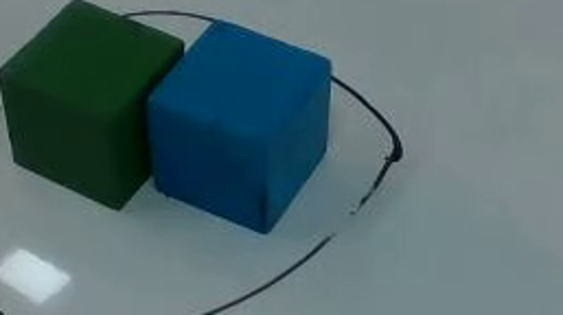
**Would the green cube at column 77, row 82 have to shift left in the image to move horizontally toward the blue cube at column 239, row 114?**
No

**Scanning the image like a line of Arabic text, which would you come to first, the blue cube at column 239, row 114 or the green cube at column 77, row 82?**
The blue cube

